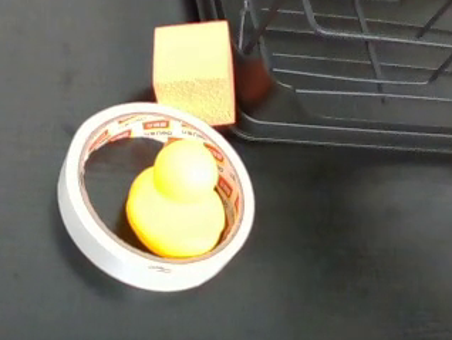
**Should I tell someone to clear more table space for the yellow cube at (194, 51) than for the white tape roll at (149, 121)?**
no

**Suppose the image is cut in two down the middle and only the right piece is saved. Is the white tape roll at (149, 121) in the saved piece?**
no

